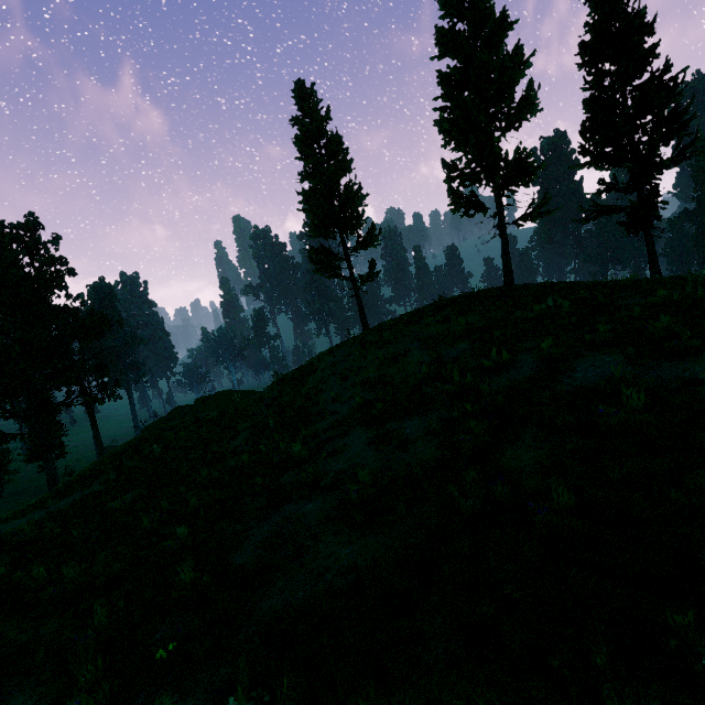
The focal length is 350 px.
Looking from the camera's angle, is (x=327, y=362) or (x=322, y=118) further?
(x=322, y=118)

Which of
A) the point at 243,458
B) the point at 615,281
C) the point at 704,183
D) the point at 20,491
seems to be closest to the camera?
the point at 243,458

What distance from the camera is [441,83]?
632 inches

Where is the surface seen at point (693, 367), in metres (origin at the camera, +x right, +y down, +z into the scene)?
(5.08, 0.22, 5.25)

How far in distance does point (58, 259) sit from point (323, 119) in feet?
108

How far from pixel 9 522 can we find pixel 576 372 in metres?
17.9

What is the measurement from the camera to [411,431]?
7090mm

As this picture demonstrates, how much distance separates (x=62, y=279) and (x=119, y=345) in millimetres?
45443

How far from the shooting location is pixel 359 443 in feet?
26.0

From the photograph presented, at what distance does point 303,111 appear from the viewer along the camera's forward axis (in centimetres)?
2316

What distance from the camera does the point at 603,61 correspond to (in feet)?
61.8

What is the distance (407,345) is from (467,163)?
28.4ft

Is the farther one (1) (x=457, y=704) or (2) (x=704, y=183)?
(2) (x=704, y=183)

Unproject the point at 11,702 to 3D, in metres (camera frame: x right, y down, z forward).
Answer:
(-3.53, 3.62, 3.65)

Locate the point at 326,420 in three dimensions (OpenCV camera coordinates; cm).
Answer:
(-92, 241, 1252)

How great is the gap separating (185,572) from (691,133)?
1064 inches

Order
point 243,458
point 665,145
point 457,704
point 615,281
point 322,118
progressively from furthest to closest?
point 322,118 > point 665,145 > point 615,281 > point 243,458 > point 457,704

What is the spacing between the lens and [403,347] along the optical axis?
590 inches

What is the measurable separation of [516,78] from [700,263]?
89.3 m

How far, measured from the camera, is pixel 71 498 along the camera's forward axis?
13.8 meters

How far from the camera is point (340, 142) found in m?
21.7

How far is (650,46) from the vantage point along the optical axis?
16453 millimetres
